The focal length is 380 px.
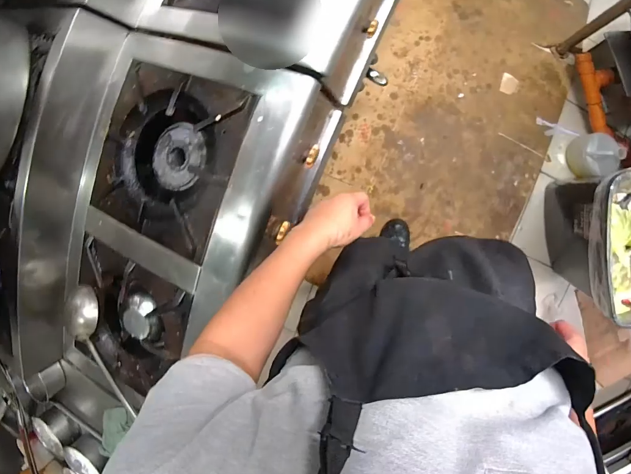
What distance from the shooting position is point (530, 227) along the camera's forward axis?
1.177m

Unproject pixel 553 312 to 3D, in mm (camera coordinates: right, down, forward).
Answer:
(870, 276, 1164)

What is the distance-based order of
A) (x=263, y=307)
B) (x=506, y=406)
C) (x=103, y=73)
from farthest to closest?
1. (x=103, y=73)
2. (x=263, y=307)
3. (x=506, y=406)

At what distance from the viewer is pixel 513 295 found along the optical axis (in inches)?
23.05

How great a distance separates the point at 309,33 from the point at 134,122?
1.240 feet

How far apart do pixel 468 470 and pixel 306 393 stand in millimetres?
111

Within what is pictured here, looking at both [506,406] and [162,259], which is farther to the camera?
[162,259]

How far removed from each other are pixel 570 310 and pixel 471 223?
1.696ft

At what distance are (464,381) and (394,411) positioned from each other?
0.058 metres

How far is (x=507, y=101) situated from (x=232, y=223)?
1054mm

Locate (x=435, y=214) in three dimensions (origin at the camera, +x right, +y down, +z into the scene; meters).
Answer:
(0.412, -0.079, 1.255)

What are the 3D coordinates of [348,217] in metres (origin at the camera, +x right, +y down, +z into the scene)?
(0.047, -0.027, 0.538)

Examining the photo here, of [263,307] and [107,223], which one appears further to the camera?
[107,223]

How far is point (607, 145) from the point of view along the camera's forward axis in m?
0.886

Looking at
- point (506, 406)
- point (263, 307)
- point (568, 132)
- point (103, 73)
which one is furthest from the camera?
point (568, 132)

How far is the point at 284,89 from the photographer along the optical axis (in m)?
0.565

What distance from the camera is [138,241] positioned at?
2.110ft

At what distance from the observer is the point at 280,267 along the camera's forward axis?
0.450m

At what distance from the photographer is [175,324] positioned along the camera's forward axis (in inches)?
25.93

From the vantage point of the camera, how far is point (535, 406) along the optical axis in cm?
23.8

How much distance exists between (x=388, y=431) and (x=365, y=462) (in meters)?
0.026

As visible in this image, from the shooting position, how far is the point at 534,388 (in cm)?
25.3

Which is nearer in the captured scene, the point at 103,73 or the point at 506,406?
the point at 506,406
